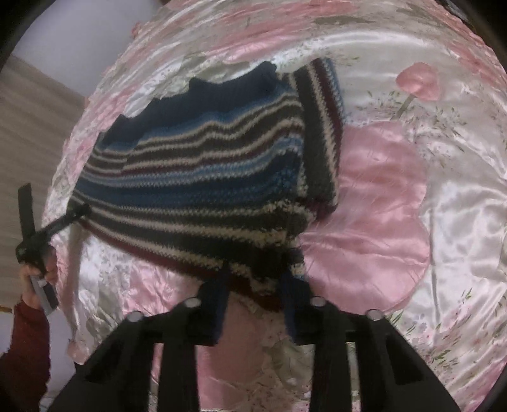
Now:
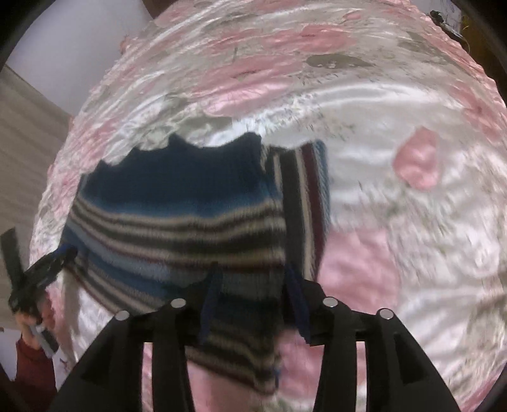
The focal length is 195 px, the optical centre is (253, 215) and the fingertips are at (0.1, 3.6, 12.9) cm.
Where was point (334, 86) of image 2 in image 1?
[339, 33]
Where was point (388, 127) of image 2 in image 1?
[390, 59]
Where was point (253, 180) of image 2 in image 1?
[270, 87]
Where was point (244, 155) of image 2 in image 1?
[261, 77]
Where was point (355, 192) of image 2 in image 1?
[365, 97]
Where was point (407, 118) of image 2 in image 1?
[406, 55]
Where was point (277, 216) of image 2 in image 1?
[294, 110]
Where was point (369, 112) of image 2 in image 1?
[371, 49]
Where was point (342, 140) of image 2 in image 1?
[349, 66]
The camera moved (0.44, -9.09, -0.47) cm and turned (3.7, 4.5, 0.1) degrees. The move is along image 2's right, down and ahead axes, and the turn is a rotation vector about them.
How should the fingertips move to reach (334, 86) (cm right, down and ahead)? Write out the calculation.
Same point in image 1: (339, 33)
Lens distortion: too large to triangulate
Estimated depth: about 21.7 cm
Right of the camera: about 11.8 cm
Down from the camera: about -18.7 cm
From the fingertips = (right, down, depth) - fingertips = (11.8, -18.7, 21.7) - (0.1, 3.6, 12.9) = (11.7, -22.3, 8.8) cm
Between the fingers? no
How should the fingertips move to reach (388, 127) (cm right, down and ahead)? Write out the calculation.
Same point in image 1: (390, 59)
Lens distortion: too large to triangulate
Estimated depth: about 17.5 cm
Right of the camera: about 16.4 cm
Down from the camera: about -10.6 cm
From the fingertips = (right, down, depth) - fingertips = (16.4, -10.6, 17.5) - (0.1, 3.6, 12.9) = (16.3, -14.2, 4.6) cm
Between the fingers? no
